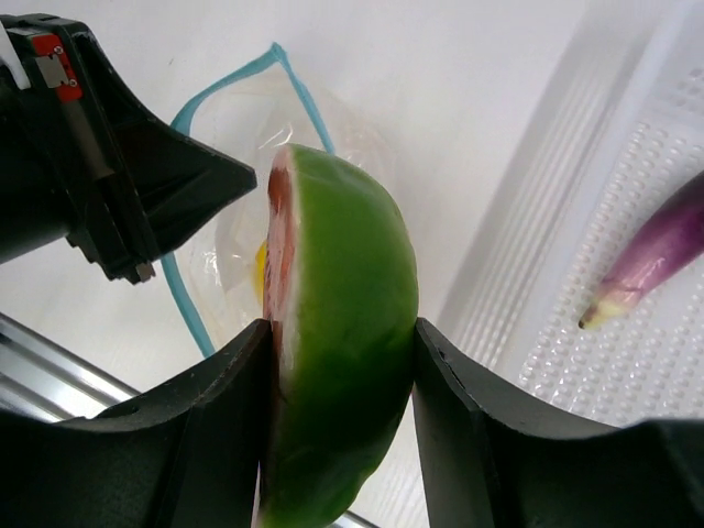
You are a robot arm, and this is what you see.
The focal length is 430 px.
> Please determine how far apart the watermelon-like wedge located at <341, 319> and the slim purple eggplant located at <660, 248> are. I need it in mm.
Approx. 301 mm.
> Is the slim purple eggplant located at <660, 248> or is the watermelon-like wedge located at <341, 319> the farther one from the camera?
The slim purple eggplant.
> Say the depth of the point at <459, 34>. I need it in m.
Approx. 0.376 m.
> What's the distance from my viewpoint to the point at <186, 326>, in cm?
Approx. 37.6 cm.
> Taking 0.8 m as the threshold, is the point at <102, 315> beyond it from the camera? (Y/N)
N.
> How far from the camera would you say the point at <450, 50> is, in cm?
Approx. 37.5 cm.
